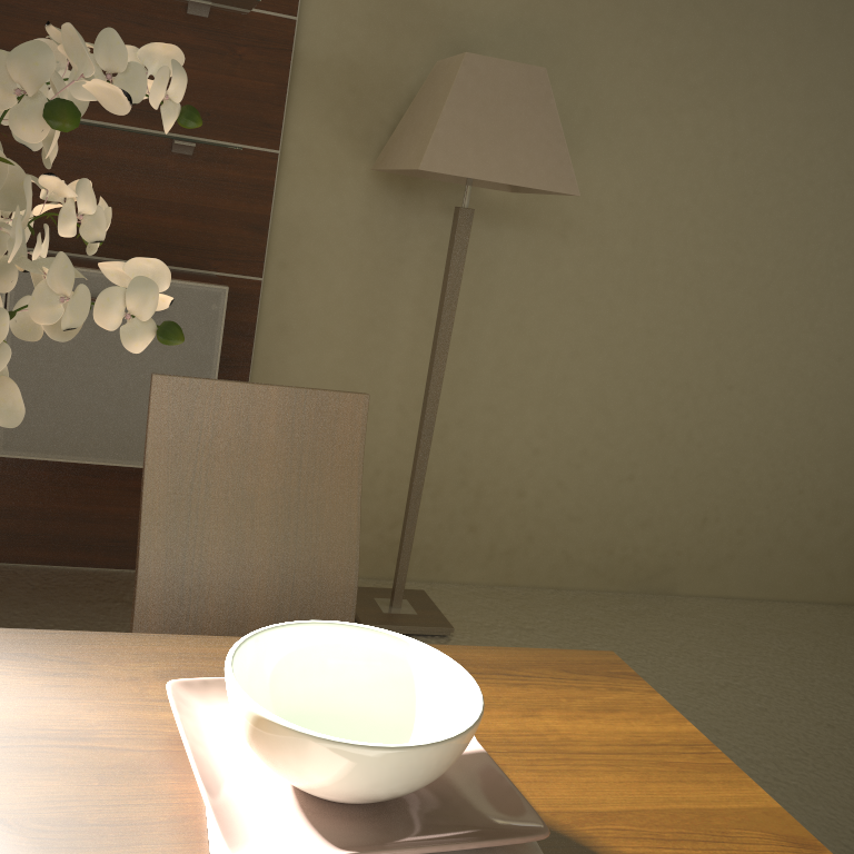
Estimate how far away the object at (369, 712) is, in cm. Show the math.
Edges: (227, 698), (482, 698)
Actual size ≈ 23.1 cm
Size in the image = 482 − 227 = 255 px
Focal length ≈ 990 px
Depth = focal length × actual size ÷ size in the image = 990 × 23.1 ÷ 255 = 89.7 cm
